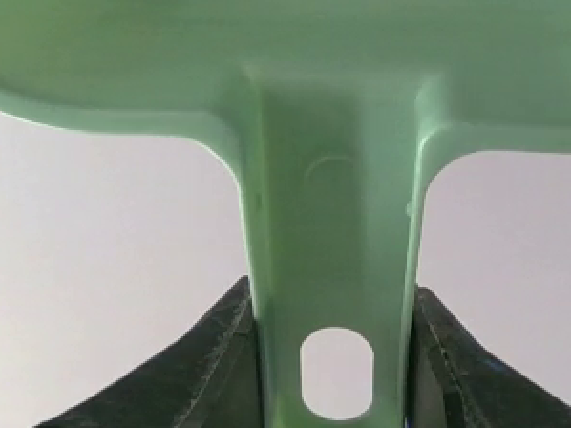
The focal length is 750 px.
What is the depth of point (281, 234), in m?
0.112
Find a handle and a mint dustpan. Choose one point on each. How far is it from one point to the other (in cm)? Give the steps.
Handle: at (333, 190), depth ≈ 11.0 cm
Mint dustpan: at (337, 2), depth ≈ 12.4 cm
Offset across the image ≈ 3.1 cm
Depth offset = 12.4 − 11.0 = 1.4 cm
Straight-line distance = √(offset across the image² + depth offset²) = √(3.1² + 1.4²) = 3.4 cm
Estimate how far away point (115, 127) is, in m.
0.101
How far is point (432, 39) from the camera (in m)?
0.119
